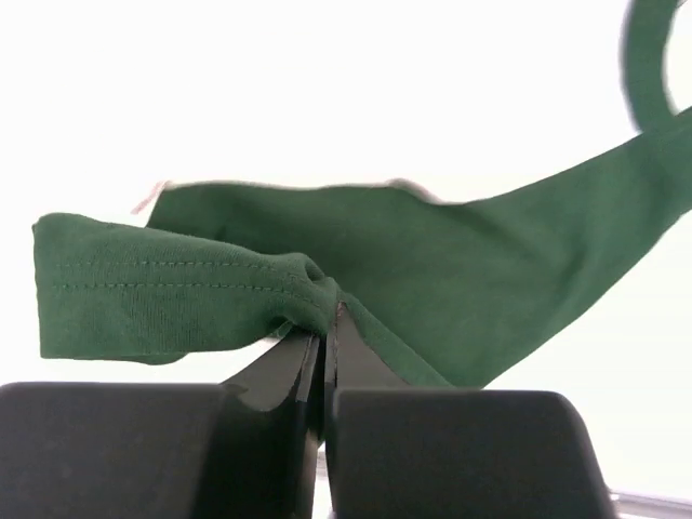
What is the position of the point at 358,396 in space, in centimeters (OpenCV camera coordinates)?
(0.1, 1.0, 3.4)

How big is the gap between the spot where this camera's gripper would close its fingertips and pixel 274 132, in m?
0.099

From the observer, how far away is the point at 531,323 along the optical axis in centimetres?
24.1

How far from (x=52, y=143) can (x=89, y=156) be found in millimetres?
16

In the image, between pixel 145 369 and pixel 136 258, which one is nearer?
pixel 136 258

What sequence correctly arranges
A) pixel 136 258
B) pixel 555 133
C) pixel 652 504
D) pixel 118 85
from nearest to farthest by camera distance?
pixel 136 258
pixel 118 85
pixel 555 133
pixel 652 504

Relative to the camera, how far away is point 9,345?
218mm

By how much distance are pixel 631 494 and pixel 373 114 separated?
336mm

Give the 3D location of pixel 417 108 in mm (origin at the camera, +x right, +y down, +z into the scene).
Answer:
(35, -77, 207)

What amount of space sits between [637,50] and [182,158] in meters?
0.230

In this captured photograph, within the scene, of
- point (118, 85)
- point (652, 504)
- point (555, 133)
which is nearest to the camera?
point (118, 85)

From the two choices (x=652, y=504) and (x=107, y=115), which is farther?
(x=652, y=504)

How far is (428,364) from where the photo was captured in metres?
0.223

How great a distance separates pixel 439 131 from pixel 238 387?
17.6 centimetres

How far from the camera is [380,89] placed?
202mm

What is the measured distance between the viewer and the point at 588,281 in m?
0.239

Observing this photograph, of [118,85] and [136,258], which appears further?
[118,85]

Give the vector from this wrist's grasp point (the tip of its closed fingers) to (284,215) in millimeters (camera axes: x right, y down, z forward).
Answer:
(-24, -41, 57)

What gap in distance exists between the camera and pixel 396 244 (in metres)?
0.217

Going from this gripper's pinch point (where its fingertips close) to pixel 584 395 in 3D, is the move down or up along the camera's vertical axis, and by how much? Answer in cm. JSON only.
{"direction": "down", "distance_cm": 6.9}

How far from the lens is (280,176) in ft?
0.682

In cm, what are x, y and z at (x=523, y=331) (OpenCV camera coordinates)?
(10.2, 3.8, 24.2)

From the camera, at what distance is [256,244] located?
0.207m

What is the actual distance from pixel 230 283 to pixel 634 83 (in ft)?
0.738

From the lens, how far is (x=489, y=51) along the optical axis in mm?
202

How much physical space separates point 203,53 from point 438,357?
0.622ft

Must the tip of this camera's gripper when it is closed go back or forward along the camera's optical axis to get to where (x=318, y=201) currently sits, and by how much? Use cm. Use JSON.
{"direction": "forward", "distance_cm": 6.0}
